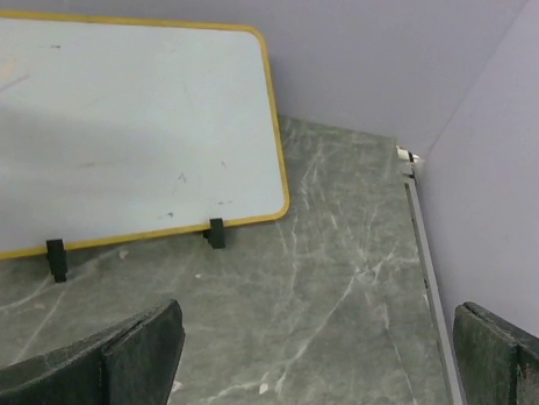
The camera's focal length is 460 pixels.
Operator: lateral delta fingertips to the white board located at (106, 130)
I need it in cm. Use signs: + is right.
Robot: -21.5
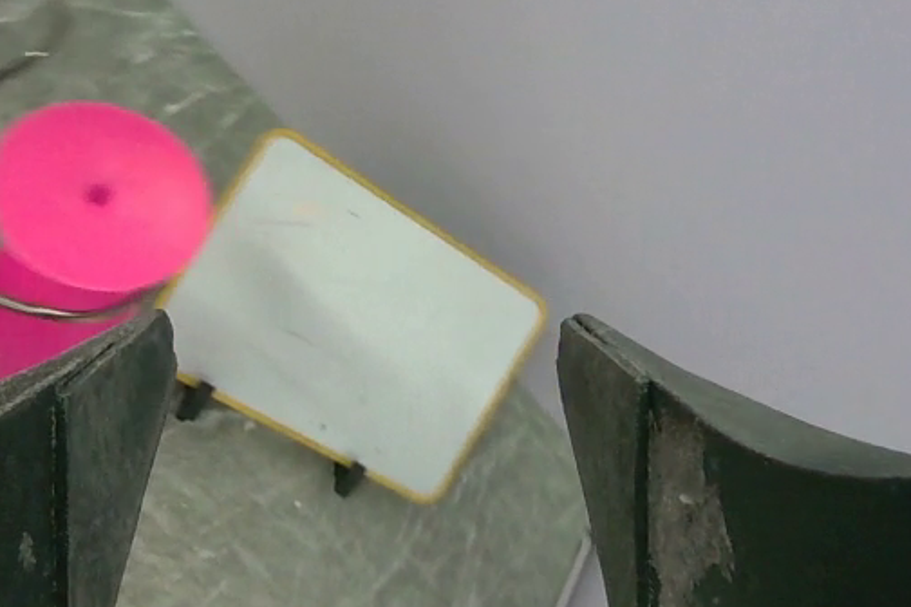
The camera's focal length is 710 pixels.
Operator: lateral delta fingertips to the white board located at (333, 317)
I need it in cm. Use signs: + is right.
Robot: -4.7
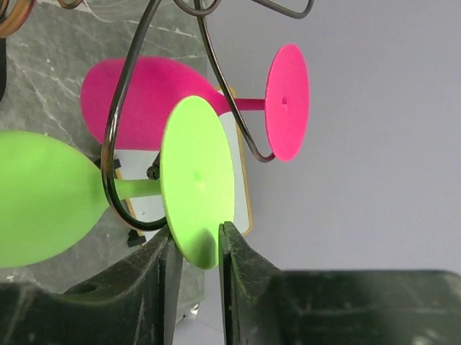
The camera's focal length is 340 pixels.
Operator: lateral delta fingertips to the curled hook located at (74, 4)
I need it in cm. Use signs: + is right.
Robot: -8.1
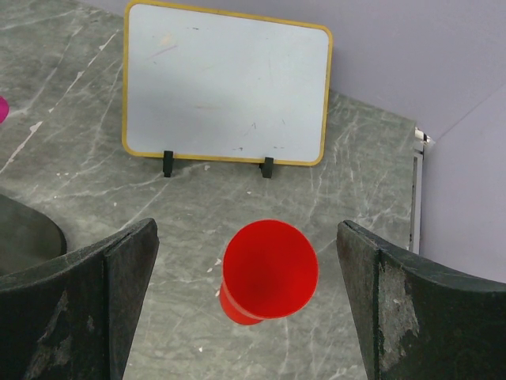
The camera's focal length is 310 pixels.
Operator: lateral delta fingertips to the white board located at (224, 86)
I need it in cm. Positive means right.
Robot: -4.9
